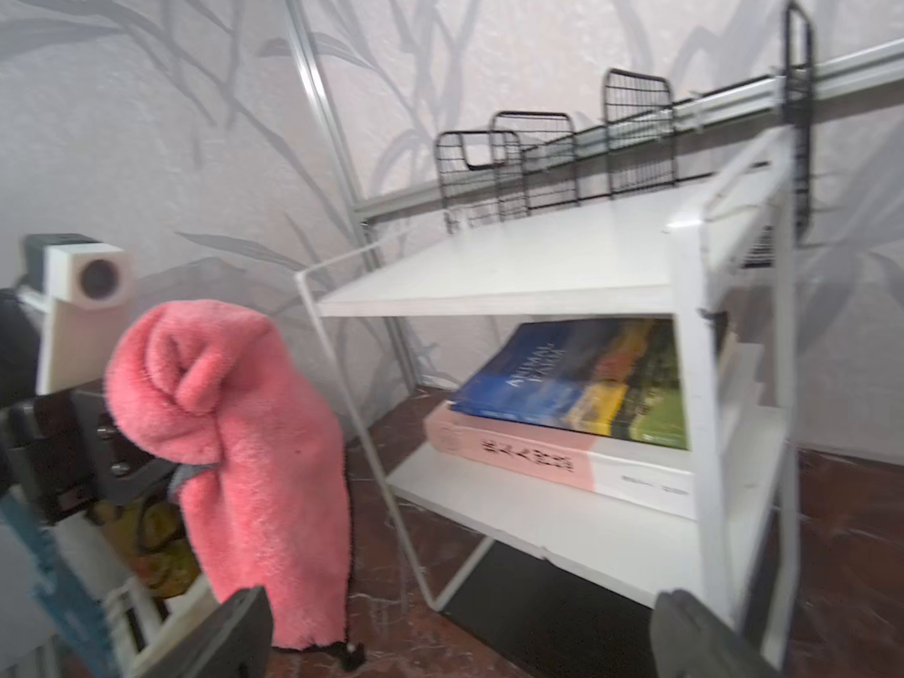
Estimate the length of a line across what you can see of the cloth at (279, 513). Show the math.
True size ≈ 20.3 cm
Endpoints: (160, 306), (346, 629)
Size in pixels = √((346 − 160)² + (629 − 306)²) = 373 px
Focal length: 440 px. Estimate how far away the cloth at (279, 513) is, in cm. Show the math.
Distance from the camera = focal length × true size / size in pixels = 440 × 20.3 / 373 = 23.9 cm
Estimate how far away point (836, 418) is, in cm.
53.5
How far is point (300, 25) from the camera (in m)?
0.821
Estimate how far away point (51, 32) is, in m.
0.608
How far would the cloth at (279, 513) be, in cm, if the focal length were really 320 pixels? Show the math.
Distance from the camera = focal length × true size / size in pixels = 320 × 20.3 / 373 = 17.4 cm
